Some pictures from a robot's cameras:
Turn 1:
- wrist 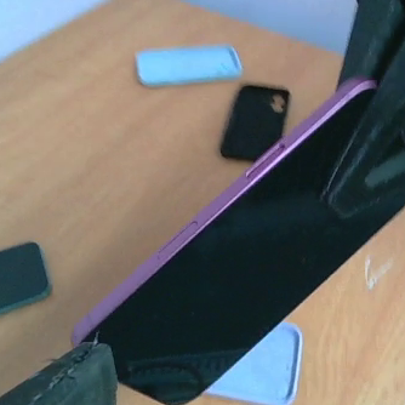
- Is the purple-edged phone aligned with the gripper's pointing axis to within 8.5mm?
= No.
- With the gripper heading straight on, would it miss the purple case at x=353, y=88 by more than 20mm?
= Yes.
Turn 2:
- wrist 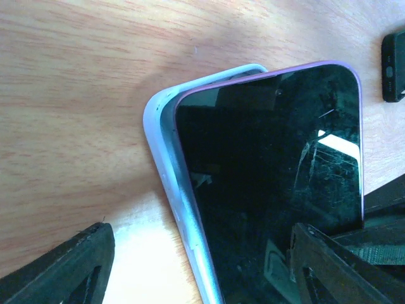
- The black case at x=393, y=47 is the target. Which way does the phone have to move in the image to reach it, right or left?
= right
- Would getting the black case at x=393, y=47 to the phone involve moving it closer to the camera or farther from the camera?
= closer
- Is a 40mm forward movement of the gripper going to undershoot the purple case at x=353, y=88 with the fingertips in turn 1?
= Yes.
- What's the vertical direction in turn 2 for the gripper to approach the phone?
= up
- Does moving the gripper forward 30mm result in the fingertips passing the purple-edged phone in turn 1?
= No.
